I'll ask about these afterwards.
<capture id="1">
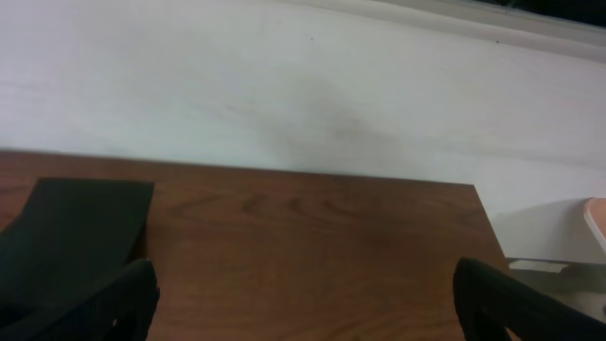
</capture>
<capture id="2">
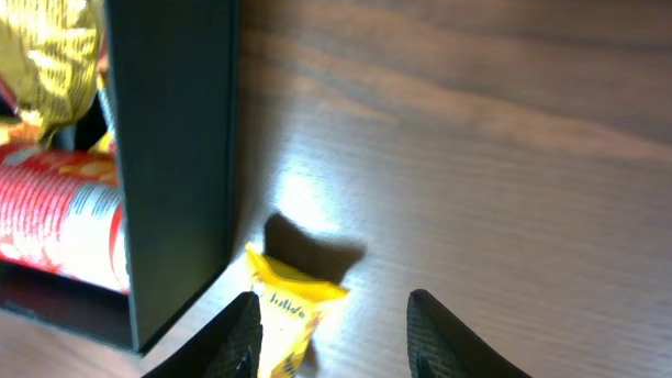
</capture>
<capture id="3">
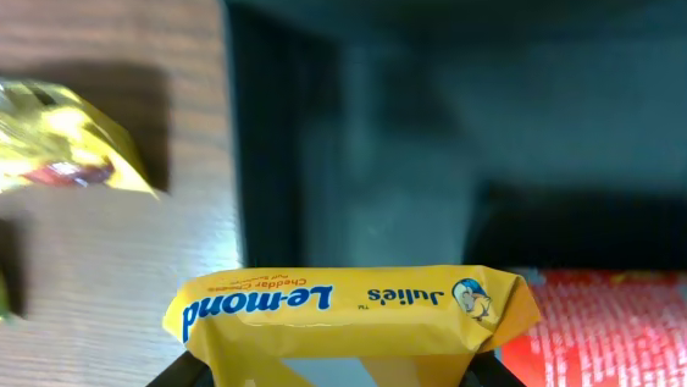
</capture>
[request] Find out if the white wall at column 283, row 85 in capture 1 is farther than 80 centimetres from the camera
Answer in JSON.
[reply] {"result": false}
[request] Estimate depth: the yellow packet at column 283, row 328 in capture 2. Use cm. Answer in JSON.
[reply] {"result_cm": 19.8}
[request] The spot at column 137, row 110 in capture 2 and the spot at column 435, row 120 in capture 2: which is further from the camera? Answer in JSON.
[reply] {"result": "spot at column 435, row 120 in capture 2"}
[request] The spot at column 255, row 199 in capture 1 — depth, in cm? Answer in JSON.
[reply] {"result_cm": 62.9}
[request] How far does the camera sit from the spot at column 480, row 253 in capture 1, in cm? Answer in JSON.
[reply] {"result_cm": 65.4}
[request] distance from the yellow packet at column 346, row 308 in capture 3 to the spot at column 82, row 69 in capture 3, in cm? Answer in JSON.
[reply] {"result_cm": 18.9}
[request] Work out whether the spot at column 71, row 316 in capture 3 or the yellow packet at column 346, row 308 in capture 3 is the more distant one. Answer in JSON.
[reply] {"result": "spot at column 71, row 316 in capture 3"}
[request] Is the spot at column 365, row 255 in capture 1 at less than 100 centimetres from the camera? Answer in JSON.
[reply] {"result": true}
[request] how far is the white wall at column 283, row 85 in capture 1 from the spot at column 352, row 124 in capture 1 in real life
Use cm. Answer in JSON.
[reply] {"result_cm": 15.9}
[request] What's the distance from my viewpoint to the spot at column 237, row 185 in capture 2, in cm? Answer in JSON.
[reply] {"result_cm": 21.2}
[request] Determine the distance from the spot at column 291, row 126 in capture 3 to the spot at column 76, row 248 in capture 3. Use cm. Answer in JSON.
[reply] {"result_cm": 13.6}
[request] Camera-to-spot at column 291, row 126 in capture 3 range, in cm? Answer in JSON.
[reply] {"result_cm": 18.1}
